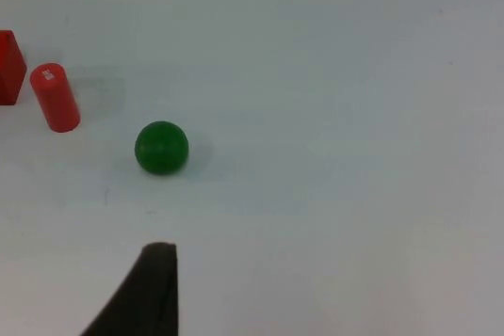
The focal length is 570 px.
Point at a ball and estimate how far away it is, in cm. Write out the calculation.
Position in the image: (162, 147)
Edge pixels: (134, 147), (188, 147)
Span in pixels = 188 − 134 = 54 px
Actual span ≈ 4.3 cm
Distance from the camera = focal length × actual span ÷ span in pixels = 570 × 4.3 ÷ 54 = 45.4 cm
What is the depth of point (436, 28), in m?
0.569
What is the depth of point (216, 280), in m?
0.409
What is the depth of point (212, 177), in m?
0.465
